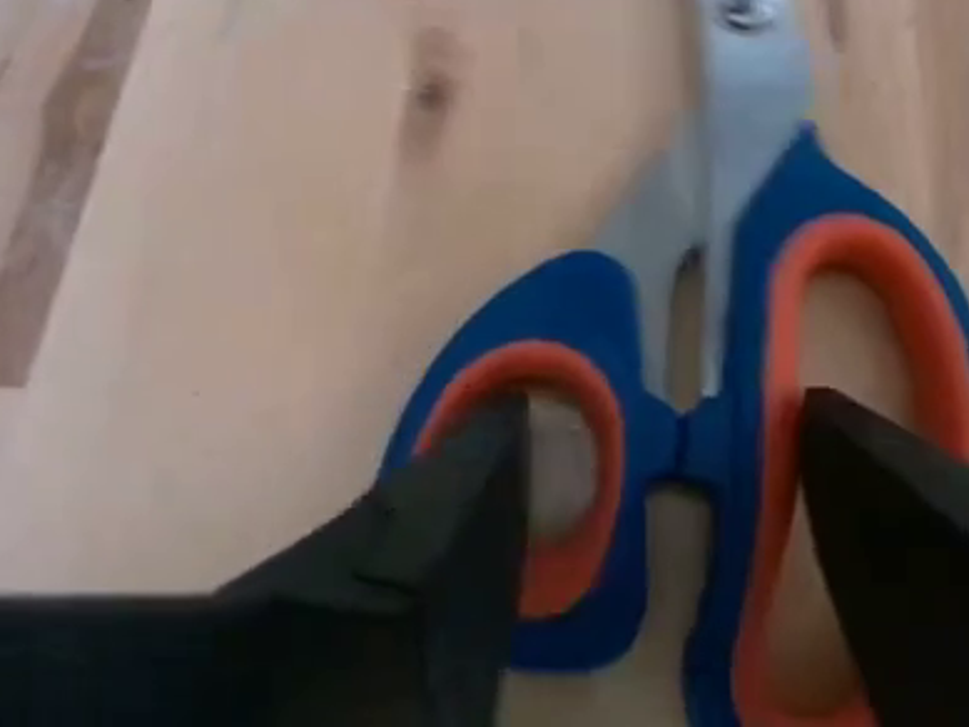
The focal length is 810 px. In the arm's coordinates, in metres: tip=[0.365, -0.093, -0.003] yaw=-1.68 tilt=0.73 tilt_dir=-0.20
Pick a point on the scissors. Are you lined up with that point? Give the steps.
Scissors: pixel (728, 257)
Where the gripper would land if lowered straight down: (671, 427)
Gap right in the picture: about 0.008 m
Gap up in the picture: about 0.024 m
Picture right, in the arm's axes = (cos(yaw), sin(yaw)) = (cos(-1.68), sin(-1.68)) = (-0.109, -0.994)
Picture up, in the arm's axes = (-sin(yaw), cos(yaw)) = (0.994, -0.109)
Move = gap right * picture right + gap up * picture up = 0.008 * (-0.109, -0.994) + 0.024 * (0.994, -0.109) = (0.023, -0.011) m
New position = tip + move = (0.365, -0.093) + (0.023, -0.011) = (0.388, -0.104) m
Length of the move = sqrt(0.023^2 + (-0.011)^2) = 0.025 m
Lined up (within 0.02 m)? 0.025 >= 0.02, so no
